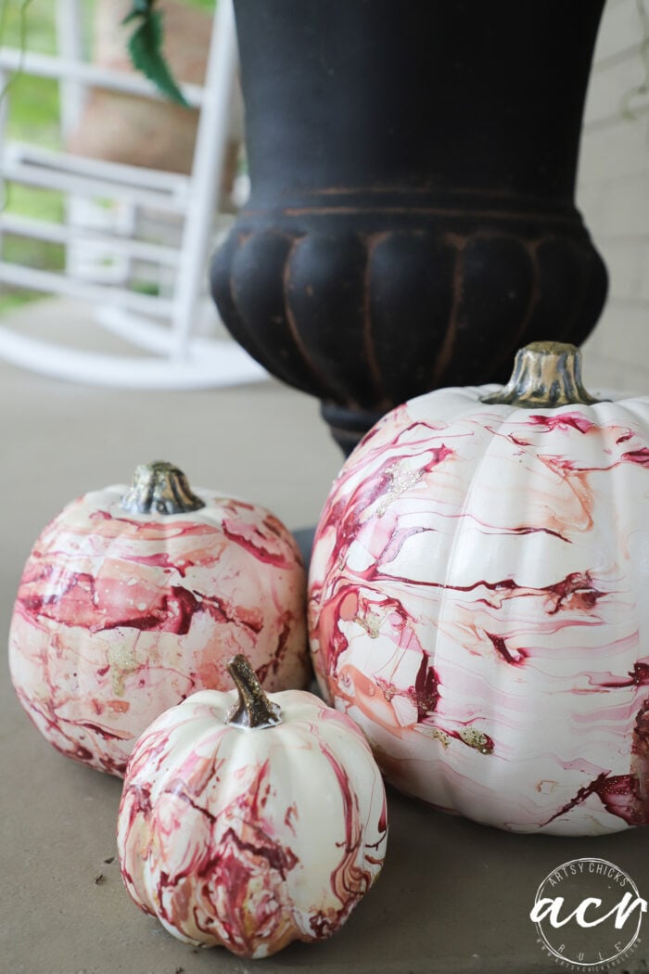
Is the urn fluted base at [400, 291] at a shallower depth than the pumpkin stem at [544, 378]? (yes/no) no
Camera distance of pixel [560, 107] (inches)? about 37.0 in
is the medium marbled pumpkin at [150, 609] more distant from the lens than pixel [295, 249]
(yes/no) no
